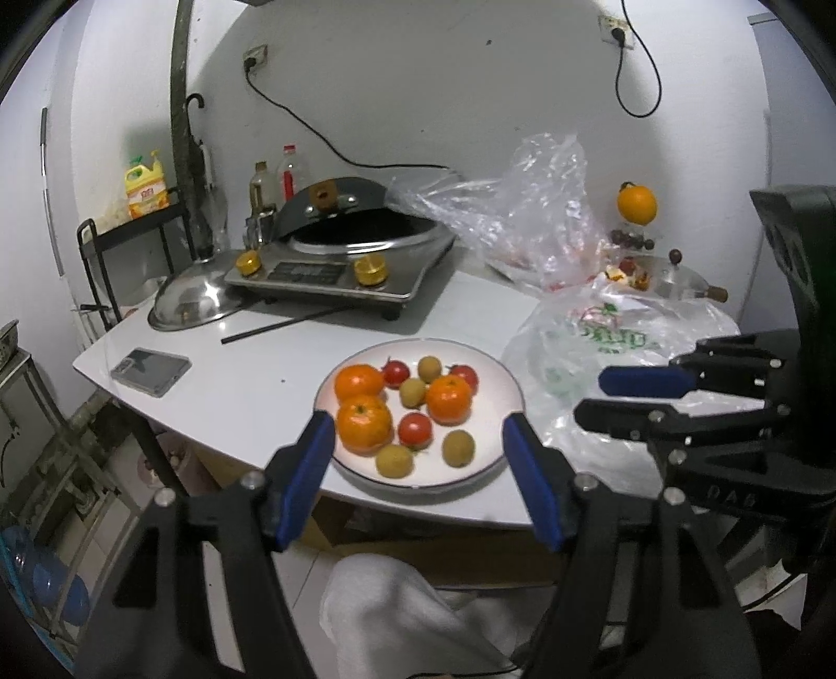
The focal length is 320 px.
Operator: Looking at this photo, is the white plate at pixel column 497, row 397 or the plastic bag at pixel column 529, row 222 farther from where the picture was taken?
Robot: plastic bag
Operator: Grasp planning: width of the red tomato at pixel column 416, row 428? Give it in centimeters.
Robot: 2.6
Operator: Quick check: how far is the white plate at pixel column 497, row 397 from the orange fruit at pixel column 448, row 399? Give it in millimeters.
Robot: 56
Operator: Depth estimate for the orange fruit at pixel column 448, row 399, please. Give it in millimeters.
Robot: 255
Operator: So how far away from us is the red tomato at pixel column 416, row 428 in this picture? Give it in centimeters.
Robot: 24.0
